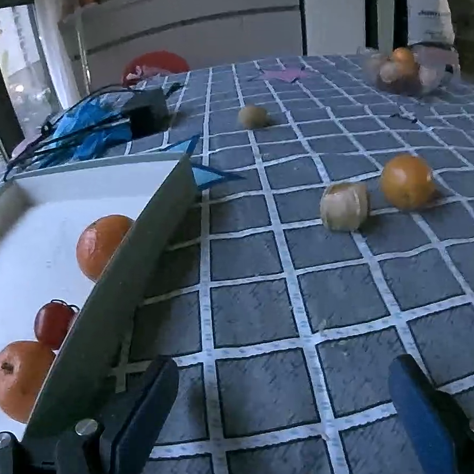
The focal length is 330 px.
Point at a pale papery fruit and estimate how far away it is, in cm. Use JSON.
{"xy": [344, 207], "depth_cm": 17.0}
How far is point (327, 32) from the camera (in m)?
1.209
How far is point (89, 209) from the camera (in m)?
0.221
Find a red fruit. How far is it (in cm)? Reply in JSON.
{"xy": [54, 324], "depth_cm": 12.7}
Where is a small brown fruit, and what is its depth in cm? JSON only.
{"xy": [252, 116], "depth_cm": 28.4}
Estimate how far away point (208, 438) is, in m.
0.111
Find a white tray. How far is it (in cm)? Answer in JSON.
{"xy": [115, 294], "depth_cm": 13.6}
